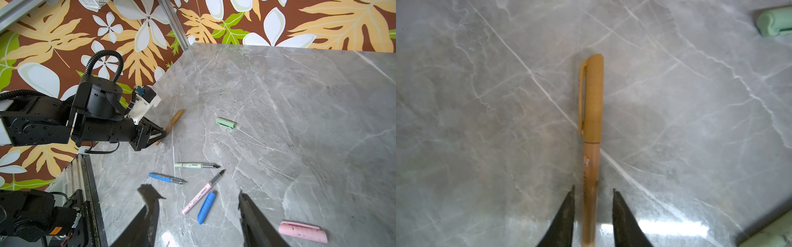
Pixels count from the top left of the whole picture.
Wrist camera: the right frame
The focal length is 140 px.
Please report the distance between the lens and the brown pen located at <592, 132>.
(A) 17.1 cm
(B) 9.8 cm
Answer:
B
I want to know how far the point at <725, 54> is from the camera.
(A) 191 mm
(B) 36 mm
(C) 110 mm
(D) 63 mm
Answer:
C
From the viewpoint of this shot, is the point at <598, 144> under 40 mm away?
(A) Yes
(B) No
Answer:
B
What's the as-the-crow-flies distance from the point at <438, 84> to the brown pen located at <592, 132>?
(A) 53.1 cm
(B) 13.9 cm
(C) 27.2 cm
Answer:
B
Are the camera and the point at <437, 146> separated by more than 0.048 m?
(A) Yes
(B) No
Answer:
A
